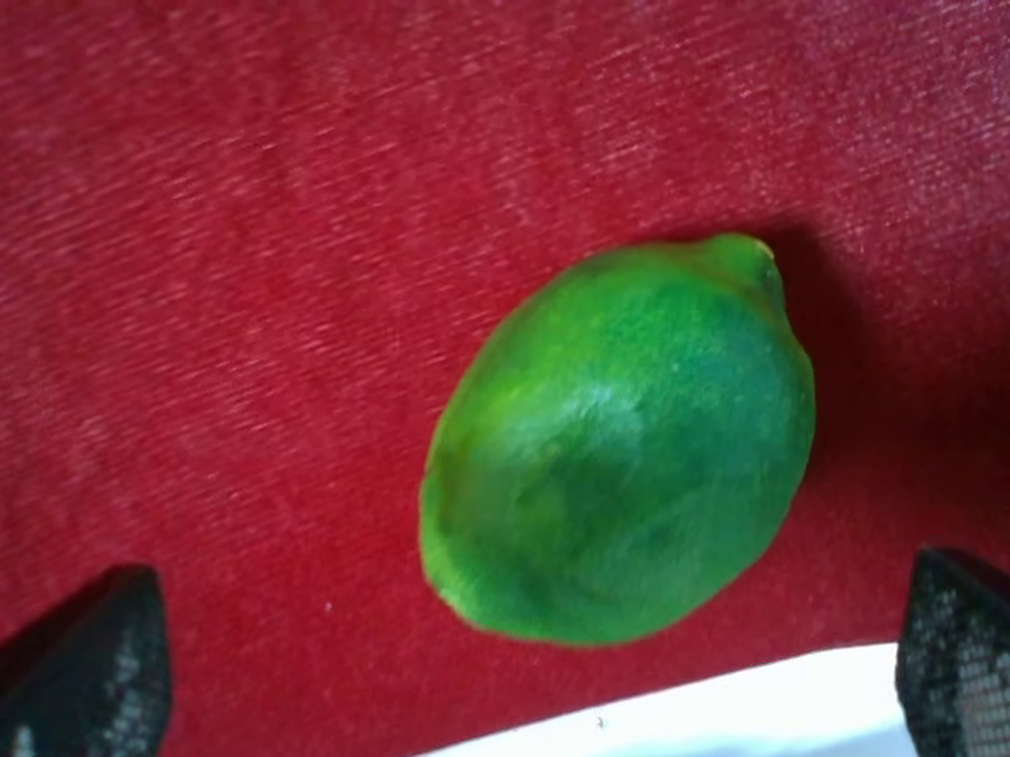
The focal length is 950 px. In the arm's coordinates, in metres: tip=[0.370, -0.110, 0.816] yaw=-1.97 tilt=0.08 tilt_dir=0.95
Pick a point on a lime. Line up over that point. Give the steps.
Lime: at (620, 442)
Spot straight below the gripper: (547, 488)
Error right in the image ≈ 0.011 m
Error up in the image ≈ 0.008 m
Image right, in the arm's axes = (cos(yaw), sin(yaw)) = (cos(-1.97), sin(-1.97)) = (-0.389, -0.921)
Image up, in the arm's axes = (-sin(yaw), cos(yaw)) = (0.921, -0.389)
Move = error right × image right + error up × image up = 0.011 × (-0.389, -0.921) + 0.008 × (0.921, -0.389) = (0.003, -0.013) m
New position = tip + move = (0.370, -0.110) + (0.003, -0.013) = (0.373, -0.123) m
Distance to move = √(0.003² + (-0.013)²) = 0.013 m
Lined up before the move (within 0.02 m)? 0.013 < 0.02, so yes
